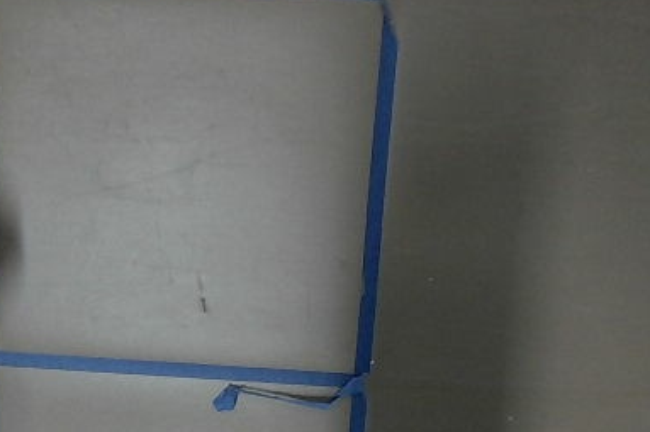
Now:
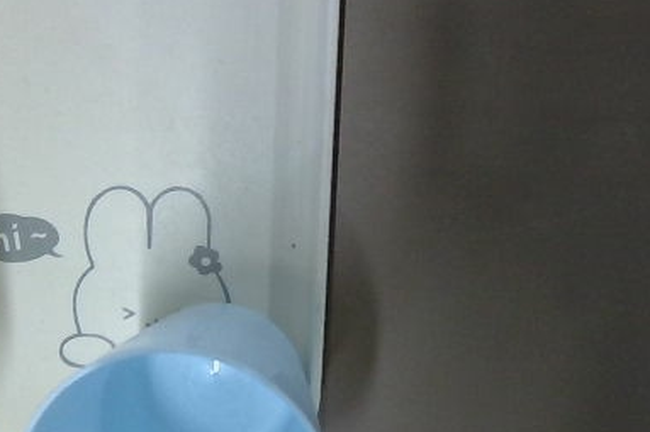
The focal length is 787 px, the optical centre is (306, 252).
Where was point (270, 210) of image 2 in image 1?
out of view
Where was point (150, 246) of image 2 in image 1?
out of view
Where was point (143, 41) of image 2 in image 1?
out of view
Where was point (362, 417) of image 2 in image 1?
[19, 294]
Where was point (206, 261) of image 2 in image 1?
out of view
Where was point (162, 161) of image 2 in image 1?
out of view
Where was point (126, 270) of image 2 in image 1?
out of view
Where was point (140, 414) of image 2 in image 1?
out of view
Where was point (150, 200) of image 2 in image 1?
out of view
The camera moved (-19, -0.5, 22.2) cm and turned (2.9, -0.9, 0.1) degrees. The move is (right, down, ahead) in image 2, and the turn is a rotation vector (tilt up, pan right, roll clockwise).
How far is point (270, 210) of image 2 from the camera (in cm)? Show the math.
Same point in image 1: out of view, so can't triangulate
Depth ≈ 25.6 cm
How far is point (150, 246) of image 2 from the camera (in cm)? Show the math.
Same point in image 1: out of view, so can't triangulate
Depth ≈ 26.0 cm
